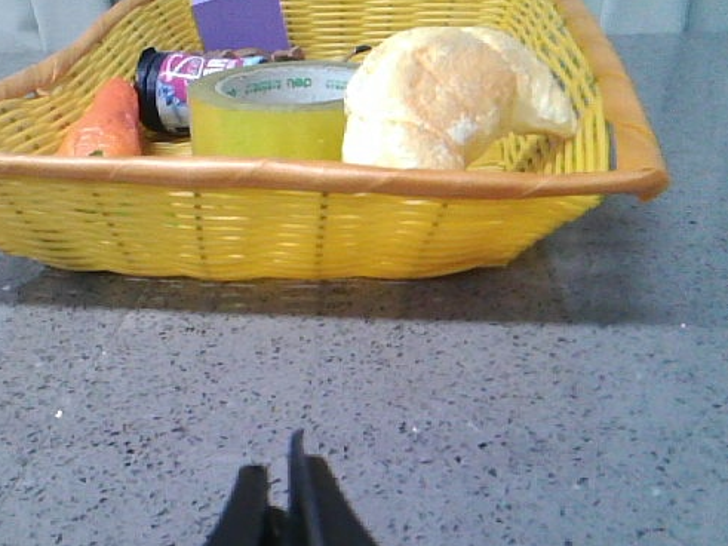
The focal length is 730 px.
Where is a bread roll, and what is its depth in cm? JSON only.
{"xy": [439, 91], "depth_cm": 28.0}
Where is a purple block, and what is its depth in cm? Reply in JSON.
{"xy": [237, 12], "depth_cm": 50.0}
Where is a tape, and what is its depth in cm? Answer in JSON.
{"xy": [270, 109], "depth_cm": 32.4}
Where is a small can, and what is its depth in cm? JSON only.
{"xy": [165, 71], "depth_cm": 44.6}
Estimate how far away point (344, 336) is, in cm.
27.2
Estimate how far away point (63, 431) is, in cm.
23.5
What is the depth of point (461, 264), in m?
0.298
